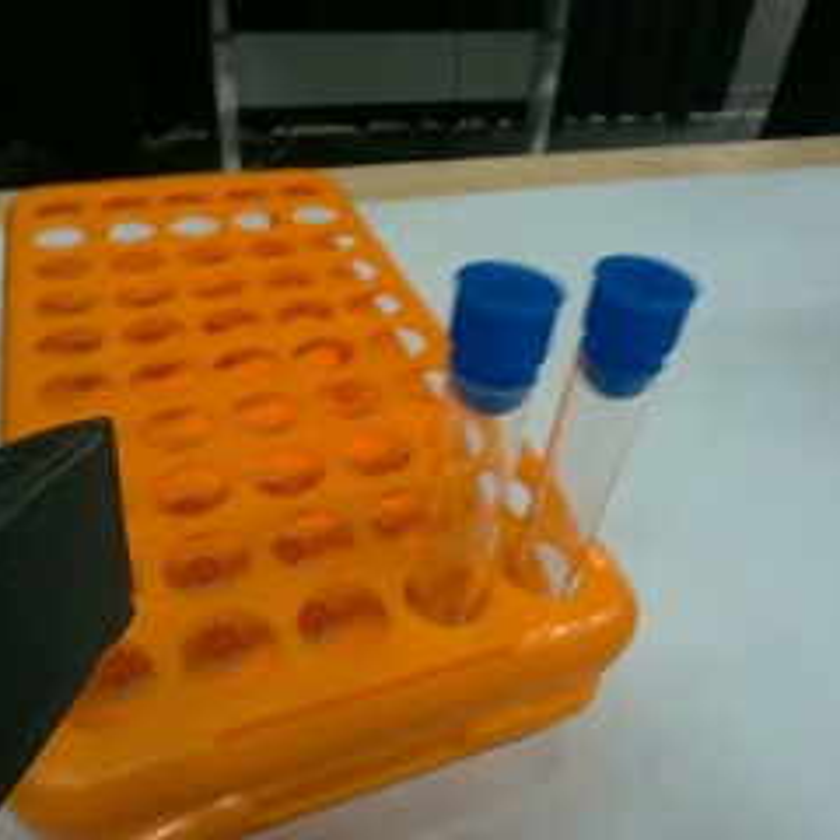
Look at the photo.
Input: Before I do anything, I need to know how wide the blue cap @ (642, 295) is. I need it in mm. Number only.
Output: 15
Input: Which has the larger depth value, the blue cap @ (642, 295) or the orange rack @ (218, 320)?
Output: orange rack
Input: The blue cap @ (642, 295) — real length in mm? Number only.
Output: 22
